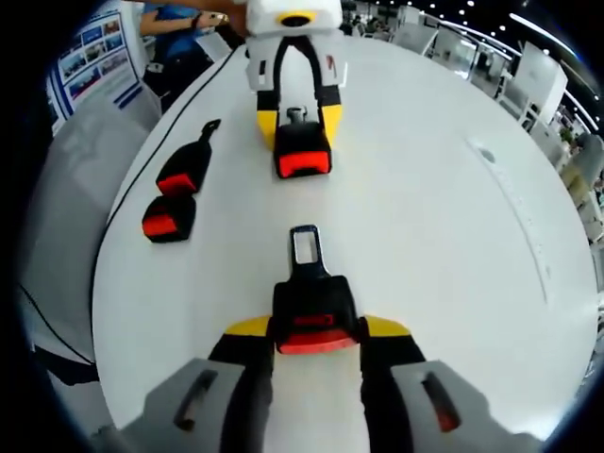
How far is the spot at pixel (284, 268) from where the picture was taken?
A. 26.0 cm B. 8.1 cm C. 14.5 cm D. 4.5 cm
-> C.
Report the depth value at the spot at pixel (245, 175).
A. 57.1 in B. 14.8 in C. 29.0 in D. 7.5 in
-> D.
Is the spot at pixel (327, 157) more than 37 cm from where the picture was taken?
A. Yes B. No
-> B.
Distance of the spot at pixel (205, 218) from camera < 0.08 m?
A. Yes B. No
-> B.
